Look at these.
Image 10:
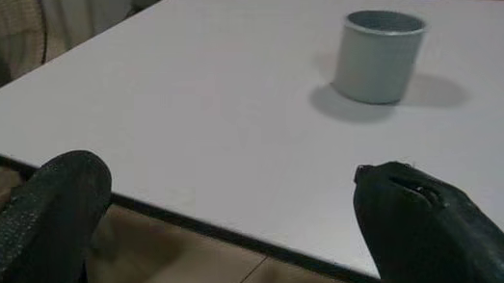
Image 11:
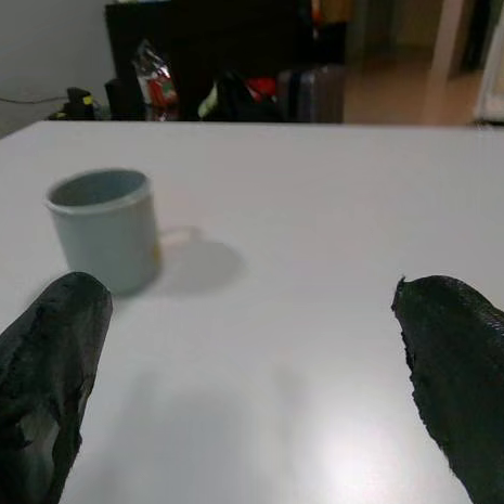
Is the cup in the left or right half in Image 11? left
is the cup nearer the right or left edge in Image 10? right
